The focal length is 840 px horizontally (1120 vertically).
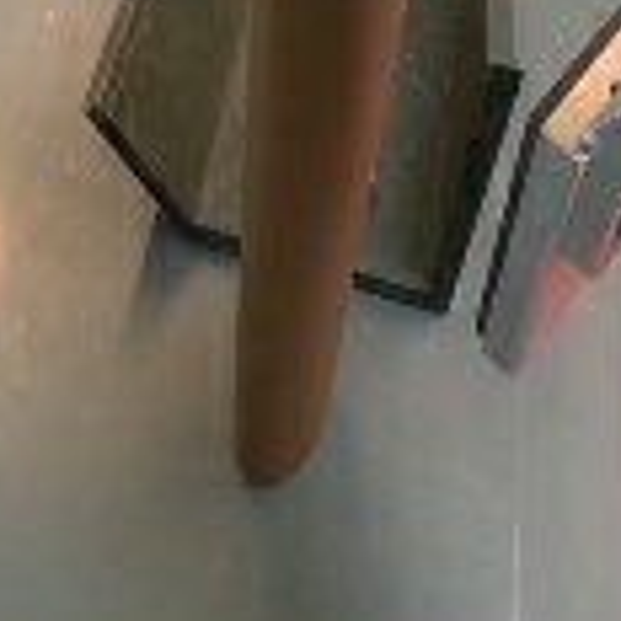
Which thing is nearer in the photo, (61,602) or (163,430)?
(61,602)

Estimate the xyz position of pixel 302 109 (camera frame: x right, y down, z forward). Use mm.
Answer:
(-1, -24, 132)

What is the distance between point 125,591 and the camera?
0.204 metres

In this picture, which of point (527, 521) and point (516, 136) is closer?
point (527, 521)

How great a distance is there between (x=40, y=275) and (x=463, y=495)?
127mm

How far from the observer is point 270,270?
0.162 metres

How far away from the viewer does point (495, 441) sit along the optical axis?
231 mm

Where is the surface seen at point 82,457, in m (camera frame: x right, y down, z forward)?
(-0.059, 0.029, 0.217)

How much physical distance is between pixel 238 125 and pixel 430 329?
0.076 metres

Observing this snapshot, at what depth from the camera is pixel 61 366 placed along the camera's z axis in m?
0.227

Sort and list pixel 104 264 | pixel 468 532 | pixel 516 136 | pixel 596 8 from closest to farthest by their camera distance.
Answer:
1. pixel 468 532
2. pixel 104 264
3. pixel 516 136
4. pixel 596 8

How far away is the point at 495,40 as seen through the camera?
19.3cm

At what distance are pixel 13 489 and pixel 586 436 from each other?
0.154 metres

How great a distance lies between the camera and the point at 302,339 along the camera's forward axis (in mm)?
176

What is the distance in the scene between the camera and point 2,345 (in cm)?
22.7

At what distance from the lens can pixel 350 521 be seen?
0.713ft

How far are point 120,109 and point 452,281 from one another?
0.098 metres

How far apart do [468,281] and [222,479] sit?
87mm

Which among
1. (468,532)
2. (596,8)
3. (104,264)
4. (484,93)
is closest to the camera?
(484,93)

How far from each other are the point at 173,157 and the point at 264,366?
2.94 inches

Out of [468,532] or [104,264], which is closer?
[468,532]

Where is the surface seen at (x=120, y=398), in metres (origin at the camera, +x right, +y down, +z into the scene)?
(-0.051, 0.018, 0.224)

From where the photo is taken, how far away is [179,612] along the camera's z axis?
20.3 cm
